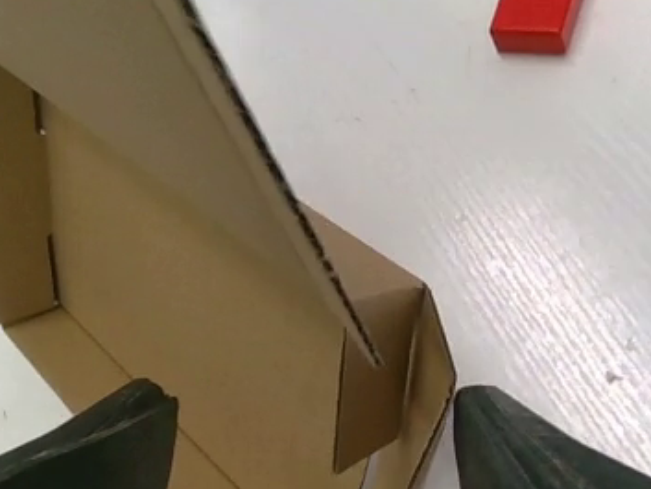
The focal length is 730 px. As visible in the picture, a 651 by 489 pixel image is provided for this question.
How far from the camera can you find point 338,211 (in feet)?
0.985

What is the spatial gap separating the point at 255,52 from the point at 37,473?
11.48 inches

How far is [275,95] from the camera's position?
0.339 meters

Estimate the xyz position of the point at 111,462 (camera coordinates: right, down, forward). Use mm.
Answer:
(-32, 32, 104)

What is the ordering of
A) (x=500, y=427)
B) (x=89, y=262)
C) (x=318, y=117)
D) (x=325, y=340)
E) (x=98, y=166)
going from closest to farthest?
(x=500, y=427) < (x=325, y=340) < (x=98, y=166) < (x=89, y=262) < (x=318, y=117)

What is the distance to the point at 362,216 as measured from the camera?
0.294 meters

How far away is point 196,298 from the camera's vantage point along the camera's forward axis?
24.1 centimetres

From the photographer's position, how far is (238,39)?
0.363 meters

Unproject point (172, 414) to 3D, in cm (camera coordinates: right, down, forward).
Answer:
(-3.2, 3.5, 14.7)

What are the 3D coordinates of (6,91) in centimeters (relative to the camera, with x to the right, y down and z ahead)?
(-11.9, -5.7, 27.4)

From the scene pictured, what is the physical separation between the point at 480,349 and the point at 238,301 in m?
0.089

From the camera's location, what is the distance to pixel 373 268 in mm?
167

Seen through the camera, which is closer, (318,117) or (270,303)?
(270,303)

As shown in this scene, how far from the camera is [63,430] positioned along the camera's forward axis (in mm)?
107

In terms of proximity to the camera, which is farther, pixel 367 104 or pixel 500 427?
pixel 367 104

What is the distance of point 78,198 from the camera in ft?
0.937

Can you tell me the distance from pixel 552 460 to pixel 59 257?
26.6cm

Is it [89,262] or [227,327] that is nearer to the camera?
[227,327]

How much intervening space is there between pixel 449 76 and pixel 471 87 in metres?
0.012

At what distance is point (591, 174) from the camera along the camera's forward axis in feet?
0.856

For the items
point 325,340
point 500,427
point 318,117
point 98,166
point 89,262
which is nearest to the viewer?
point 500,427

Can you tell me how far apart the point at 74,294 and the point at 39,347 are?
0.027 meters

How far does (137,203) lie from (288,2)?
153mm
